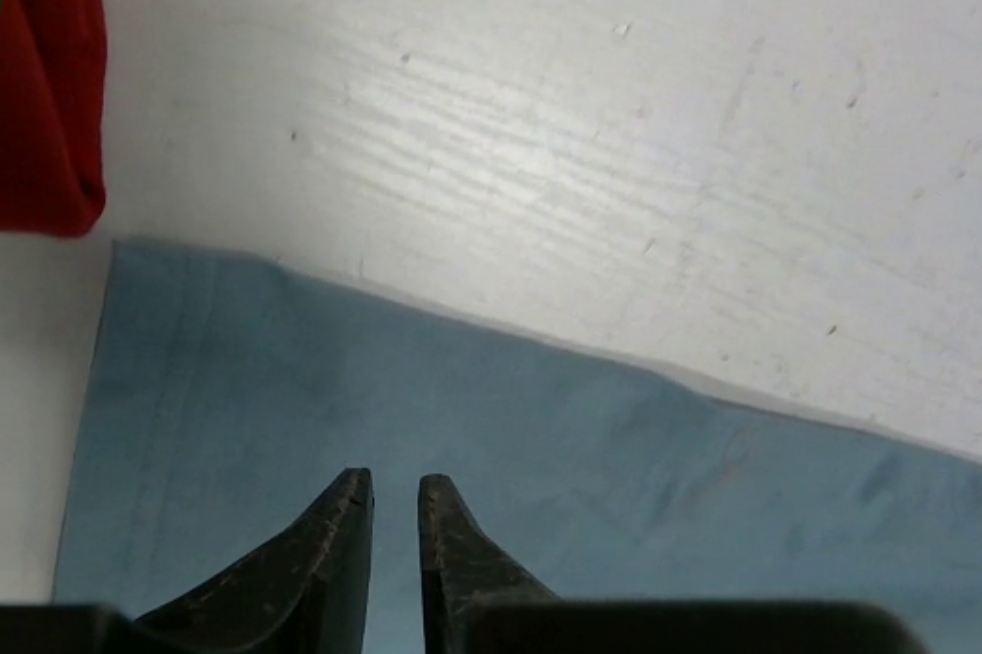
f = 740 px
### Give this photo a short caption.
Gripper above cloth on a table

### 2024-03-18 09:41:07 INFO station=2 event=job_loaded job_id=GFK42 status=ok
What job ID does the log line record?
The log line records the job ID GFK42.

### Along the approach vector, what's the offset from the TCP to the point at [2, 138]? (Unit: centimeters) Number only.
3.4

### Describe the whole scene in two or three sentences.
A dark two-fingered gripper reaches in from the bottom, over a blue-grey piece of cloth lying on a scuffed white surface. Part of something red and soft-looking shows in the top left corner. Light reflects off the white surface near the top.

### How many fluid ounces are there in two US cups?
There are 16 US fluid ounces in two US cups.

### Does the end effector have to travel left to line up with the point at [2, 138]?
yes

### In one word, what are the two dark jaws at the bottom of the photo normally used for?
Gripping

